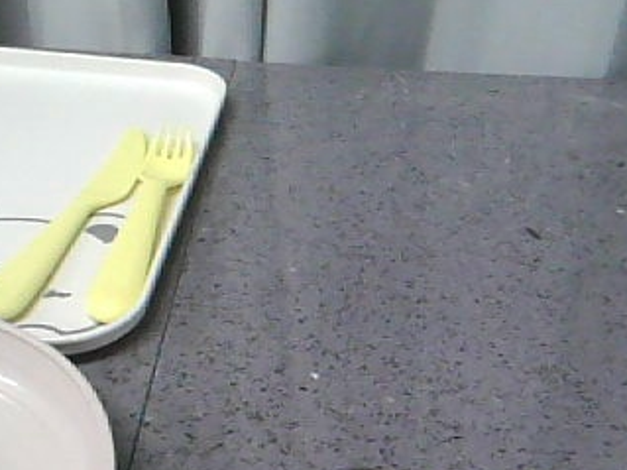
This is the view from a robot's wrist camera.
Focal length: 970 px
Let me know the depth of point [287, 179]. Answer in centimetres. 52.2 centimetres.
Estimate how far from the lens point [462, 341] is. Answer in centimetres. 41.2 centimetres.
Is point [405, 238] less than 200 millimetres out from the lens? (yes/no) No.
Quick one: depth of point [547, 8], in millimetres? 651 millimetres.
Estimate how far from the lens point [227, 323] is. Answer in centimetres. 41.6 centimetres.
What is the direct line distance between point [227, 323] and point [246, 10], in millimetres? 300 millimetres.
